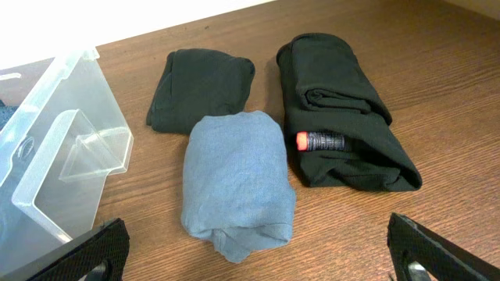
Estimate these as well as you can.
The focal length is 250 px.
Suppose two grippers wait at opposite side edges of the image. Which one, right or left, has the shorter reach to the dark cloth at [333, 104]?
Right
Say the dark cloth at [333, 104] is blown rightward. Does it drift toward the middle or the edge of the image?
The edge
